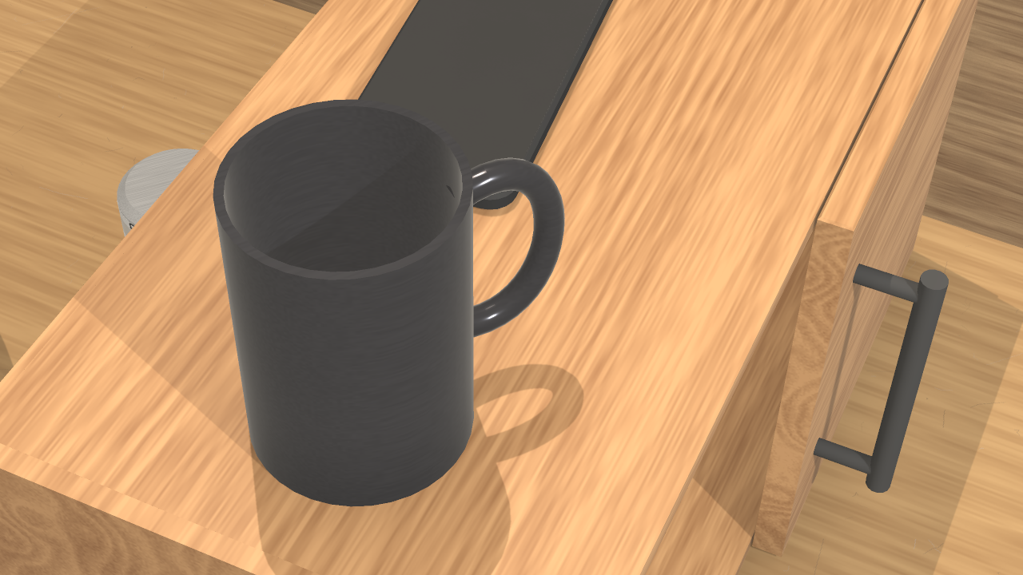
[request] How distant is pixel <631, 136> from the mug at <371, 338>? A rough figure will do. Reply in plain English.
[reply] Best guess: 8 inches.
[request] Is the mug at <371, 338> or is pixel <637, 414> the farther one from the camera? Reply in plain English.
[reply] Pixel <637, 414> is the farther one.
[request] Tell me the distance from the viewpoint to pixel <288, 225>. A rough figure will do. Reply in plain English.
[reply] 22 inches or so.
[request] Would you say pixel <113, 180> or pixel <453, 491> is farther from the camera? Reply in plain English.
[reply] It would be pixel <113, 180>.
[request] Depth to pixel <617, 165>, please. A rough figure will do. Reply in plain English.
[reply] Around 26 inches.
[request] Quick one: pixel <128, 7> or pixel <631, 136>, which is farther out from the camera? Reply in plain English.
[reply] Pixel <128, 7>, I'd say.
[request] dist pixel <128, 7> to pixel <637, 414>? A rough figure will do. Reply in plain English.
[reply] ~23 inches
